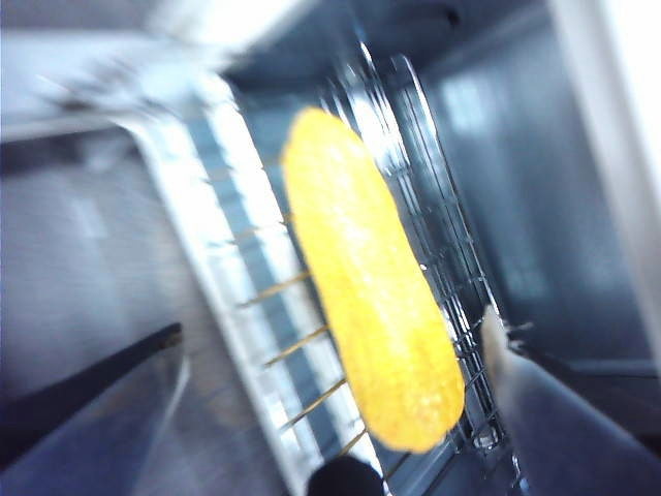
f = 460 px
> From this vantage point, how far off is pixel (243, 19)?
18.6cm
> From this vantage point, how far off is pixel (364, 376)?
17.5cm
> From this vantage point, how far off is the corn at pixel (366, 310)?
17.4cm
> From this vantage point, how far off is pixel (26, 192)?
18.8cm
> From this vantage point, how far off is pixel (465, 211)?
34.8cm
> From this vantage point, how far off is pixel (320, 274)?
18.7cm
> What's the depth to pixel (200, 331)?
22.8cm
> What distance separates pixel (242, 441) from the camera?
8.8cm
